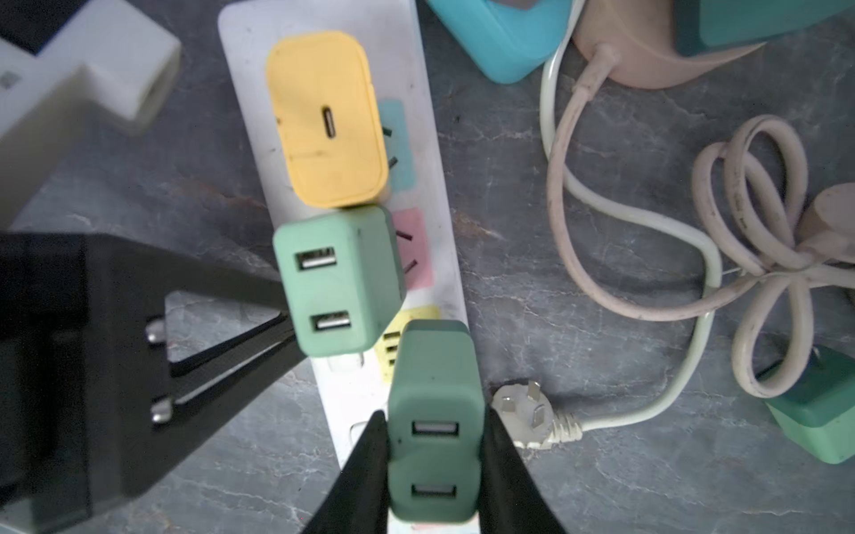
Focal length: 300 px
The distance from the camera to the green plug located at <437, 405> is 8 centimetres.
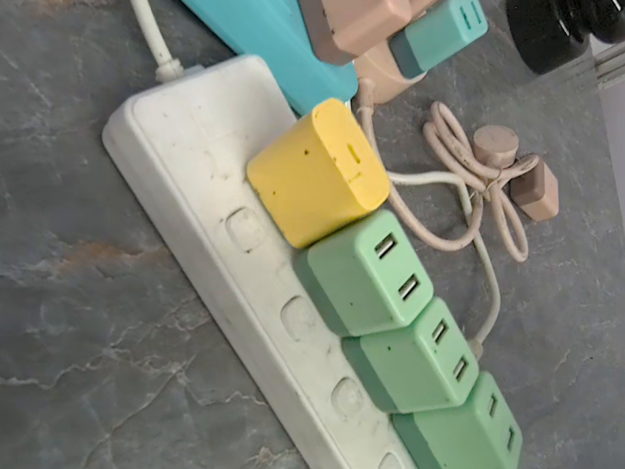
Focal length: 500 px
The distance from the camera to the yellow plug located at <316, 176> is 19 centimetres.
